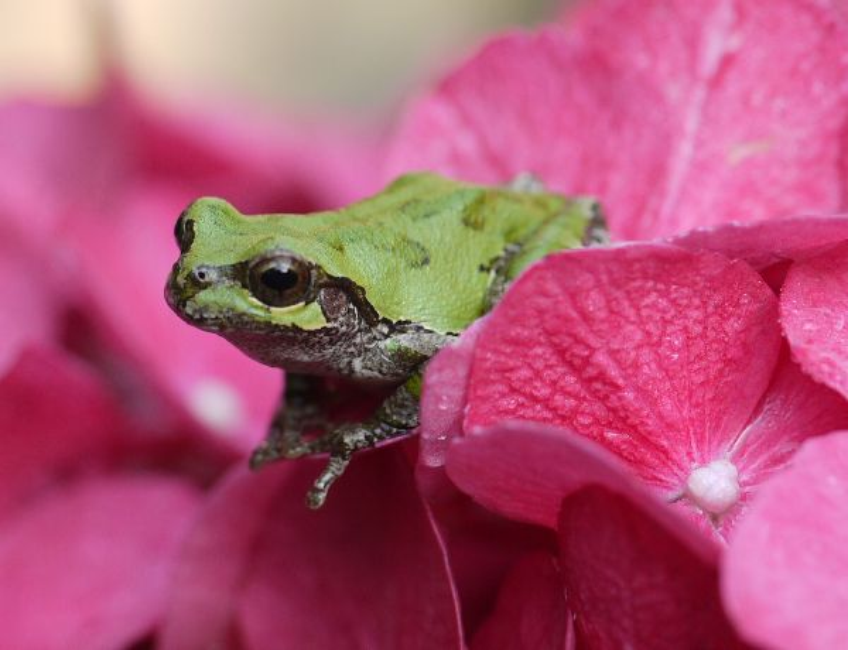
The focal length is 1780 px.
How wide does the tree frog at (x=361, y=291) measure?
~0.6 inches

the pink petal at (x=631, y=355), width
~0.6 inches

what is distance of the pink petal at (x=631, y=355) to the camera
~3.8 inches

